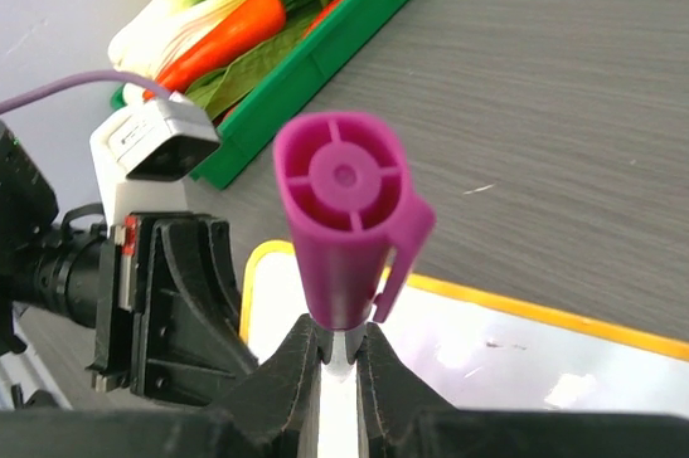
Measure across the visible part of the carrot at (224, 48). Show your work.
Real size ≈ 3.6 cm
Edges: (211, 30), (233, 60)
Size in the image = sqrt((233 - 211)^2 + (60 - 30)^2) = 37 px
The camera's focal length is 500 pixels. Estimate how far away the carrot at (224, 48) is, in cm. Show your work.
Distance = focal length * real size / size in the image = 500 * 3.6 / 37 = 48.6 cm
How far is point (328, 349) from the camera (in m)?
0.120
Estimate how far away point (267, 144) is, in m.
0.546
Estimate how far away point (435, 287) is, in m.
0.211
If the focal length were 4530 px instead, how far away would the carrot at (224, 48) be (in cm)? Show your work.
Distance = focal length * real size / size in the image = 4530 * 3.6 / 37 = 440.8 cm
